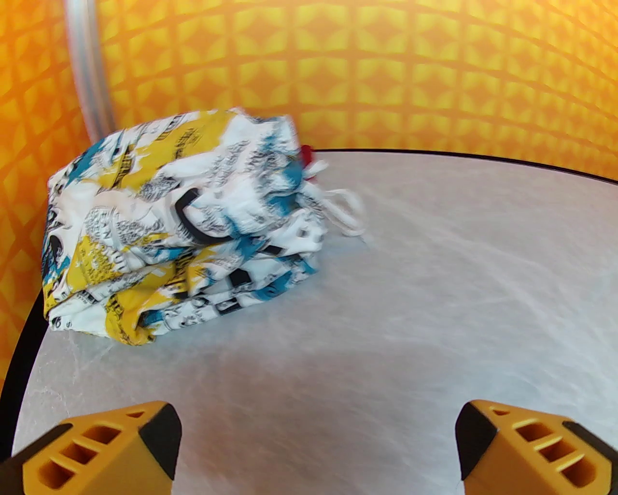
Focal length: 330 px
Query: Please tell me the depth of the printed white garment at column 183, row 227 as seen from the camera. [meters]
Result: 0.213
Query: Depth estimate for the spot at pixel column 267, row 141, please. [meters]
Result: 0.284
Query: How far does the spot at pixel column 216, row 51 lie from the point of view of this shot in meters?
Result: 0.330
